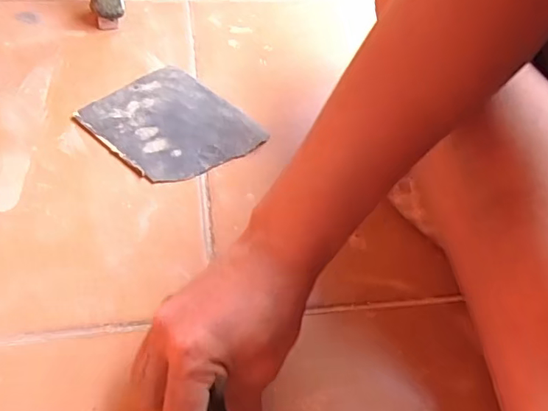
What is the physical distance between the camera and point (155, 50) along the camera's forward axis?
1.796 feet

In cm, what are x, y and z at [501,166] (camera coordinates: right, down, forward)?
(13.1, -2.3, 31.0)

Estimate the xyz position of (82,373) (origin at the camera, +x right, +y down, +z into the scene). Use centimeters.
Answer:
(-12.4, 10.8, 34.1)

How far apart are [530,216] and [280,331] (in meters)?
0.157

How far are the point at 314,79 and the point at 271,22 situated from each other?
0.372 feet

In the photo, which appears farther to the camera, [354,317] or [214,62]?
[214,62]

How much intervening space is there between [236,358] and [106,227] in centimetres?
18.6

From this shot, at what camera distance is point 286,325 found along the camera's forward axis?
0.285m

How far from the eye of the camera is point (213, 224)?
421 millimetres

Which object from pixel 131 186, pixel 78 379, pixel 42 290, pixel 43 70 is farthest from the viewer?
pixel 43 70

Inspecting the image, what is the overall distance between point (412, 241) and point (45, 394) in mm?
282

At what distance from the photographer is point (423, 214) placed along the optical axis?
0.413m

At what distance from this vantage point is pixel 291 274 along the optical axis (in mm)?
285

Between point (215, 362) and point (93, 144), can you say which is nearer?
point (215, 362)

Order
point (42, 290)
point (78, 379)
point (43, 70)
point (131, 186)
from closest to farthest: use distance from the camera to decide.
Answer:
point (78, 379)
point (42, 290)
point (131, 186)
point (43, 70)

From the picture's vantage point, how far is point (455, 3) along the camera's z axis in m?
0.254

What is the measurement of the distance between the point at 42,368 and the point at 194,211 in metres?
0.158

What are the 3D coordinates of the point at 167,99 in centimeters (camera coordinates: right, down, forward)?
(-10.1, -10.0, 49.9)

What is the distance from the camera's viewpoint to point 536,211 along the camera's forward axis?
0.304 m

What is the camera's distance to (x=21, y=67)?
0.521 metres

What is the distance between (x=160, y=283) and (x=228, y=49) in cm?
28.7

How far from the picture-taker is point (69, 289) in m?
0.375

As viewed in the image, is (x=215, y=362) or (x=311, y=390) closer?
(x=215, y=362)
